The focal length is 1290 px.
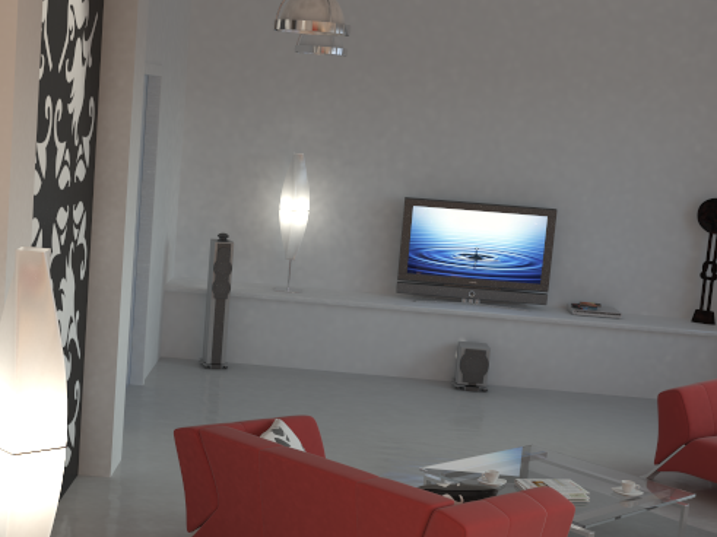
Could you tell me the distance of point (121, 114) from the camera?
24.8 ft

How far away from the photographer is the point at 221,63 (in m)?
11.8

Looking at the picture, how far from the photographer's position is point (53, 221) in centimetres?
655

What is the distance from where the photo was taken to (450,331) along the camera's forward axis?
1151 cm

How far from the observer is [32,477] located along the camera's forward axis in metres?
4.63

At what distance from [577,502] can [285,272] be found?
17.4ft

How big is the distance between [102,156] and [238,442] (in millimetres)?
2264

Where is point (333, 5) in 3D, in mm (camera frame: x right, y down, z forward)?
(-122, -1261, 6236)

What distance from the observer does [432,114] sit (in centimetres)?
1186

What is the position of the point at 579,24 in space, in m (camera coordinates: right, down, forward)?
(1.95, -2.18, 11.78)

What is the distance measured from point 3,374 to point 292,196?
7052 millimetres

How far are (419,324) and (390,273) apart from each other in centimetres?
75

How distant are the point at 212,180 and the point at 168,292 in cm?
118

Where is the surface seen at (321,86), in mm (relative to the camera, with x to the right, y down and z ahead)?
(-337, -1650, 11811)

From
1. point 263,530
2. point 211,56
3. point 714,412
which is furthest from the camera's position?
point 211,56

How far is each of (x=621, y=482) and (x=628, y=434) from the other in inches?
109

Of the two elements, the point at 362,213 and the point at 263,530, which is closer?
the point at 263,530

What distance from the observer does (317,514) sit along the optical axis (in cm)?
592

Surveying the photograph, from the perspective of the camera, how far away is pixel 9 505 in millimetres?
4589

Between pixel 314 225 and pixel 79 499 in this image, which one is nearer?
pixel 79 499

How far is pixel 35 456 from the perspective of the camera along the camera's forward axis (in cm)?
462

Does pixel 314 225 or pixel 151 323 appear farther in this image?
pixel 314 225

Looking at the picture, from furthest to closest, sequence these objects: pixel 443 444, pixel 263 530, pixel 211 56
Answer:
1. pixel 211 56
2. pixel 443 444
3. pixel 263 530
